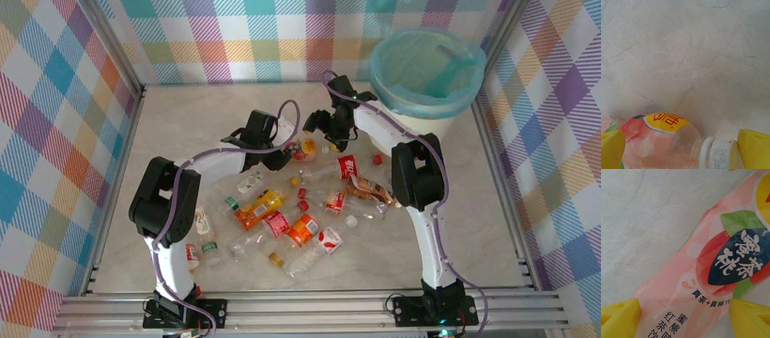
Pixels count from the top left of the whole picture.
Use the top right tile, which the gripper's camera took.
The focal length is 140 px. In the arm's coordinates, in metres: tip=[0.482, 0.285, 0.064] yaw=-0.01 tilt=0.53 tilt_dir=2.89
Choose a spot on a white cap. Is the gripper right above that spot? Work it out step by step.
White cap: pixel (718, 151)
Where the gripper would land: (704, 108)
Offset right in the picture ≈ 0.026 m
Offset up in the picture ≈ 0.000 m
Picture right, in the arm's axes = (cos(yaw), sin(yaw)) = (cos(-0.01), sin(-0.01)) = (1.000, -0.010)
Picture up, in the arm's axes = (-sin(yaw), cos(yaw)) = (0.010, 1.000)
Move = offset right × picture right + offset up × picture up = 0.026 × (1.000, -0.010) + 0.000 × (0.010, 1.000) = (0.026, 0.000) m
Goal = tip + move = (0.482, 0.285) + (0.026, 0.000) = (0.508, 0.285) m
Length of the move = √(0.026² + 0.000²) = 0.026 m
Lined up (within 0.02 m)? 0.026 ≥ 0.02, so no
